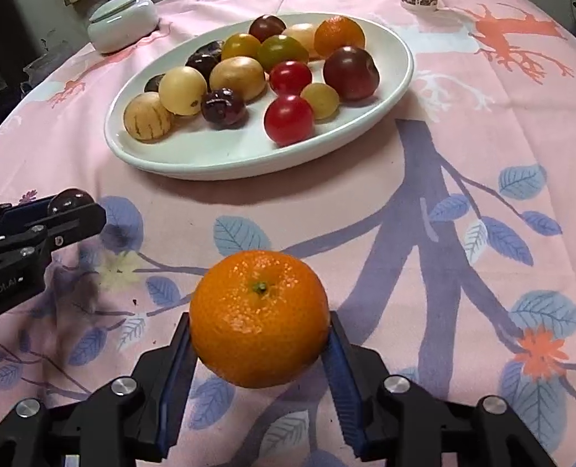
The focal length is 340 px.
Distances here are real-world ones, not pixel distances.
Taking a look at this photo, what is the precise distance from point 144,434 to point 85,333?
5.11 inches

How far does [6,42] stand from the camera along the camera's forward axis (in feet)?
3.296

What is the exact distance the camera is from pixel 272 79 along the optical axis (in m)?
0.243

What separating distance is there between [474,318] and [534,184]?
4.04 inches

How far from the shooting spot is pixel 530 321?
0.124 meters

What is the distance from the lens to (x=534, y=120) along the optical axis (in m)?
0.197

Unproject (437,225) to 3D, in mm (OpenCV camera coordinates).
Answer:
(80, -4, 169)

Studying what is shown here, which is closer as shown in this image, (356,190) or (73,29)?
(356,190)

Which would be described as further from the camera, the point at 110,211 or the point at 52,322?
the point at 110,211

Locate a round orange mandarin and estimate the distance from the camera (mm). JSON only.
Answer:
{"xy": [261, 317], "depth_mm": 92}

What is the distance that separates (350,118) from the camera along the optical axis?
0.225m

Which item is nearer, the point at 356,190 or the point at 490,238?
the point at 490,238

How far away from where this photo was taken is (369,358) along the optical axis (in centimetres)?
9.2

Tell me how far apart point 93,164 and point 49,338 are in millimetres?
167

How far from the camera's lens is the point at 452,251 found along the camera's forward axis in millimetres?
158

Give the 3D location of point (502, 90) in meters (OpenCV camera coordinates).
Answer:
(0.181, -0.118, 0.225)

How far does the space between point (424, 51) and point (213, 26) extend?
32.6 centimetres

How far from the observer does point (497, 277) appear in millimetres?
144
